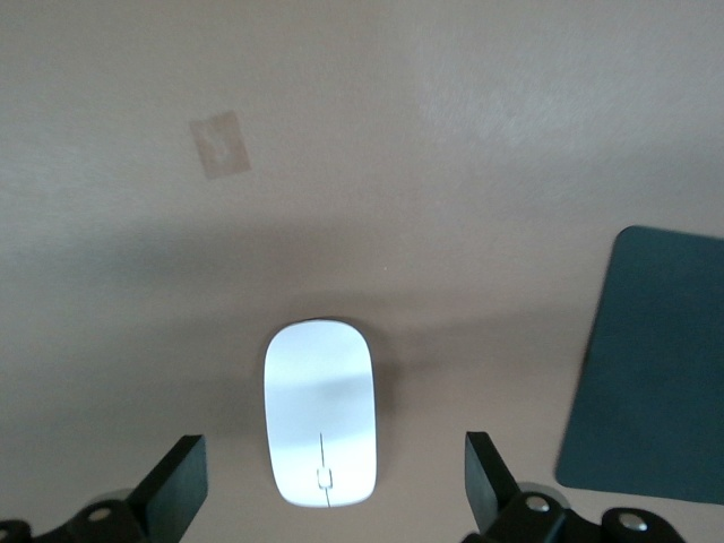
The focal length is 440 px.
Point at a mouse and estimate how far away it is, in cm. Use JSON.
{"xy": [319, 413], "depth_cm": 23.2}
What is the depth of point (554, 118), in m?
0.22
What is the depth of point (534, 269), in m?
0.24
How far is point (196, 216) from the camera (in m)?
0.23
